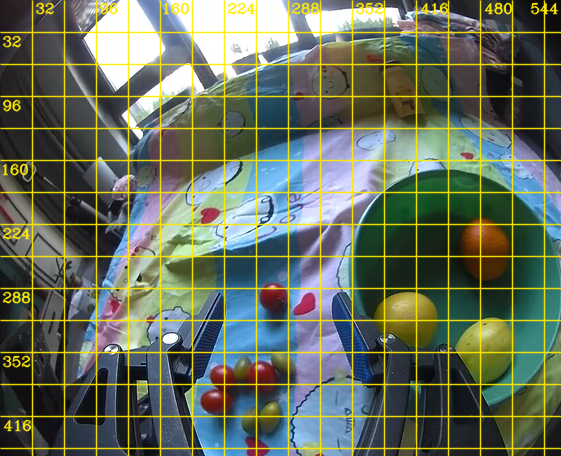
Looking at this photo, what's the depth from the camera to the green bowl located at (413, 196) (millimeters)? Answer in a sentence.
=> It's about 181 millimeters away.
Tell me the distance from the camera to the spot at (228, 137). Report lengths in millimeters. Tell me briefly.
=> About 529 millimeters.
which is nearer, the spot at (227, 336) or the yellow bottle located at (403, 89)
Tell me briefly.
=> Should be the spot at (227, 336).
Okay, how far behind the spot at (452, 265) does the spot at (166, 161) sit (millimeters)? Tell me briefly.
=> Approximately 404 millimeters.
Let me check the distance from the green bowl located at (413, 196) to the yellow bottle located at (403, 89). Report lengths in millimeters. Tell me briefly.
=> 337 millimeters or so.
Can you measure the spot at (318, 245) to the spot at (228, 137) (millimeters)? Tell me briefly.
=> Straight line: 445 millimeters.
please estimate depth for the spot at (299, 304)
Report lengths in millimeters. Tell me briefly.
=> 217 millimeters or so.
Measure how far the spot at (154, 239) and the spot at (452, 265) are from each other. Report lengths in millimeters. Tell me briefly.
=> Roughly 538 millimeters.
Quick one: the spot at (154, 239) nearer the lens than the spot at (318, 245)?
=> No
